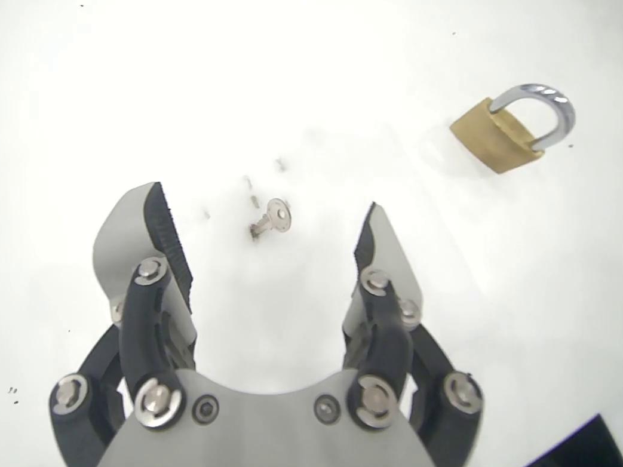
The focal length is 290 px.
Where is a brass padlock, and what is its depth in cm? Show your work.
Pixel: (494, 136)
Endpoints: (476, 156), (558, 91)
Size in the image = √((558 − 476)² + (156 − 91)²) = 105 px
Actual size ≈ 5.9 cm
Depth = focal length × actual size ÷ size in the image = 290 × 5.9 ÷ 105 = 16.3 cm
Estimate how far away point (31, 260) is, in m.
0.19
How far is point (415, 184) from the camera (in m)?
0.18
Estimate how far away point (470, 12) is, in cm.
20.4
